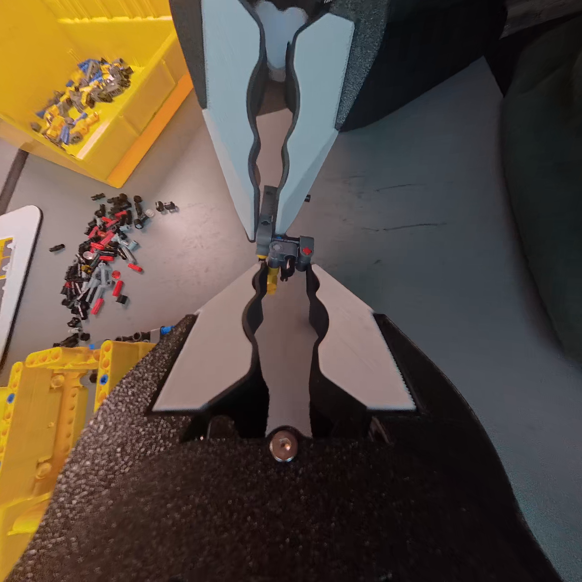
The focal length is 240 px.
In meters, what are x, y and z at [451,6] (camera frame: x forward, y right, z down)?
(0.203, 0.134, -0.237)

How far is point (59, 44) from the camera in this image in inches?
14.57

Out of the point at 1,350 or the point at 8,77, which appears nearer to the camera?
the point at 1,350

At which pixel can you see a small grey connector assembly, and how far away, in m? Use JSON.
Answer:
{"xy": [285, 250], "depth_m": 0.130}

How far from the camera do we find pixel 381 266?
179 mm

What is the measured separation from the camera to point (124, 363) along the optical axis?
0.133 meters

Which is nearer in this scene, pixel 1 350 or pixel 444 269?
pixel 444 269

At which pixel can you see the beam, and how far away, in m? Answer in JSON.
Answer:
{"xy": [268, 204], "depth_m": 0.143}

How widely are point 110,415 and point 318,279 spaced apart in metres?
0.090

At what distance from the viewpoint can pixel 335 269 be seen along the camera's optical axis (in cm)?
18.8

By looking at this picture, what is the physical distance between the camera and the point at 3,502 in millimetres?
121

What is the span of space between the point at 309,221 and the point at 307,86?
10.1 centimetres

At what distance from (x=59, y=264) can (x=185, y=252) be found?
16.5 cm

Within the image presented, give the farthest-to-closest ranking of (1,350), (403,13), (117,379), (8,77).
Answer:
(8,77) > (1,350) > (403,13) > (117,379)

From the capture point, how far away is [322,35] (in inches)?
4.23

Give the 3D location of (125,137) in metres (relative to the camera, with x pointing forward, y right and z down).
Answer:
(0.254, -0.172, -0.160)

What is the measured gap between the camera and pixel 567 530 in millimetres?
115

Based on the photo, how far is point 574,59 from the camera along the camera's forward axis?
16.2cm

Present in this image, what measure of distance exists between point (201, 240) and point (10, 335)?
9.20 inches
